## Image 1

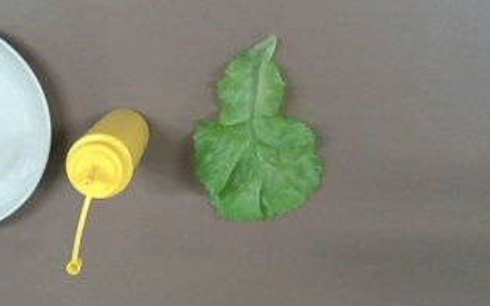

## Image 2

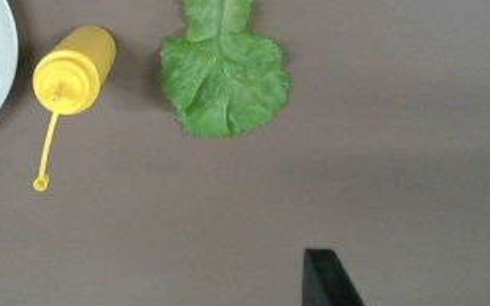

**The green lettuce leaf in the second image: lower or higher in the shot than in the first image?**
higher

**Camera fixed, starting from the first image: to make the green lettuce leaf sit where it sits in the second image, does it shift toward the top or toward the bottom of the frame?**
toward the top

